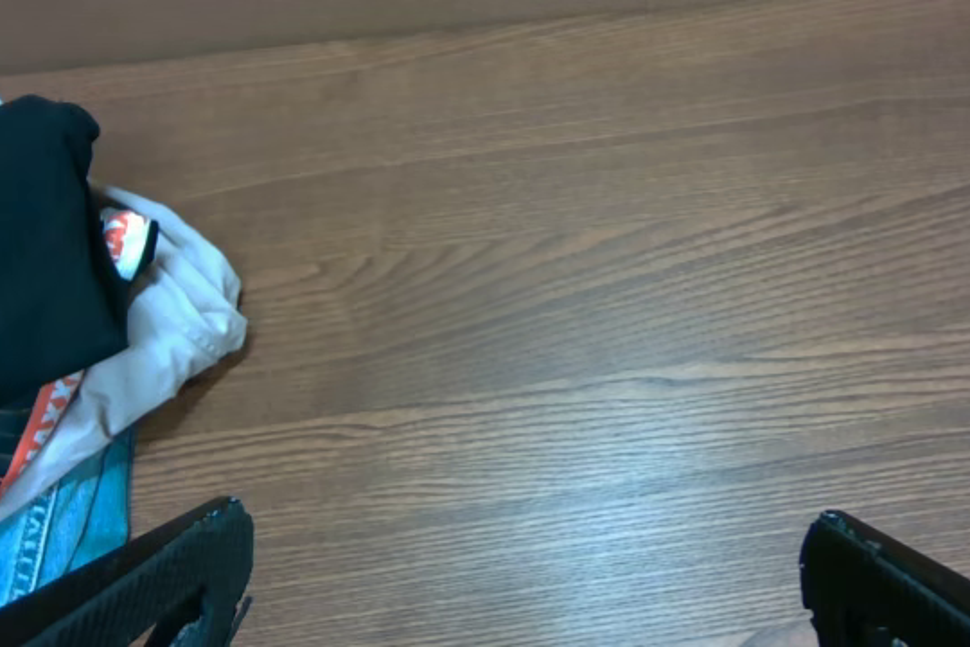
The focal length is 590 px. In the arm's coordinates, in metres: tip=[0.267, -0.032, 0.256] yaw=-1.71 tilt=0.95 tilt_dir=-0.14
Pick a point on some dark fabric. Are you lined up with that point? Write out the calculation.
Dark fabric: pixel (40, 290)
Where the gripper would land, going straight down: (524, 606)
Offset right in the image ≈ -0.223 m
Offset up in the image ≈ 0.121 m
Image right, in the arm's axes = (cos(yaw), sin(yaw)) = (cos(-1.71), sin(-1.71)) = (-0.139, -0.990)
Image up, in the arm's axes = (-sin(yaw), cos(yaw)) = (0.990, -0.139)
Move = offset right × image right + offset up × image up = -0.223 × (-0.139, -0.990) + 0.121 × (0.990, -0.139) = (0.151, 0.204) m
Goal = tip + move = (0.267, -0.032) + (0.151, 0.204) = (0.418, 0.172) m
Length of the move = √(0.151² + 0.204²) = 0.254 m
Lined up (within 0.02 m)? 0.254 ≥ 0.02, so no
